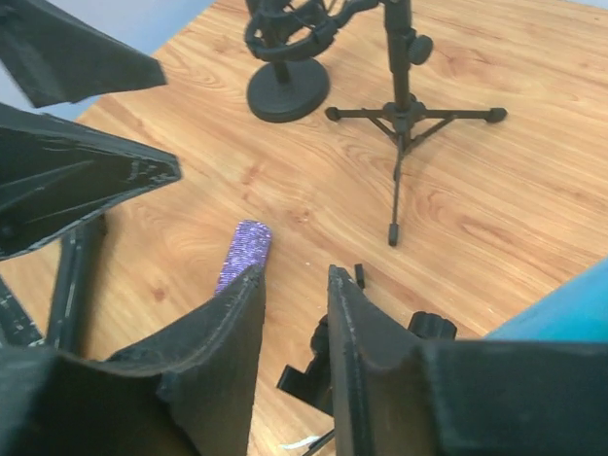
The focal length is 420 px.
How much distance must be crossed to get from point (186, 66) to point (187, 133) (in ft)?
0.47

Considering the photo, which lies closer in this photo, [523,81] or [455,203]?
[455,203]

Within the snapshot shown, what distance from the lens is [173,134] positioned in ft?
1.85

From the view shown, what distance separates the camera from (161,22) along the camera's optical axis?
26.95 inches

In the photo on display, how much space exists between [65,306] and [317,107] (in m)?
0.36

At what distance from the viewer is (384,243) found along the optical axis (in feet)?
1.35

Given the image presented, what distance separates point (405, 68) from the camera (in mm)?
348

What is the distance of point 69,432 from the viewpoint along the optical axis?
41 millimetres

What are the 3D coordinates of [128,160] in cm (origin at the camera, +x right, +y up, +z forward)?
(-7.3, 2.8, 17.4)

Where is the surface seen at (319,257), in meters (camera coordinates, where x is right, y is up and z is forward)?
(0.016, -0.029, 0.421)

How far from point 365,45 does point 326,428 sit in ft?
1.55

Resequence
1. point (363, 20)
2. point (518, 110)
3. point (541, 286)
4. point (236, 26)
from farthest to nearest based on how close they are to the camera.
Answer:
point (236, 26) → point (363, 20) → point (518, 110) → point (541, 286)

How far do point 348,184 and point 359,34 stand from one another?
253 millimetres

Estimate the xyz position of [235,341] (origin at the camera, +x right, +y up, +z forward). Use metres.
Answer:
(-0.017, -0.028, 0.104)

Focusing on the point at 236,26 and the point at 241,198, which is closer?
the point at 241,198

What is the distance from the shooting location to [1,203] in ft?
0.53

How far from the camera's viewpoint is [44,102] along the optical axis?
0.784 feet

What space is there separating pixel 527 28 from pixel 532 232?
0.29 meters

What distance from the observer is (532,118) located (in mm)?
442

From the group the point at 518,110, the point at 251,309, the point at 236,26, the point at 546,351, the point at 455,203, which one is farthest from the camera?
the point at 236,26

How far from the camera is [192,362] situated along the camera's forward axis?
0.228ft

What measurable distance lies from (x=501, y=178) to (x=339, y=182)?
167 millimetres
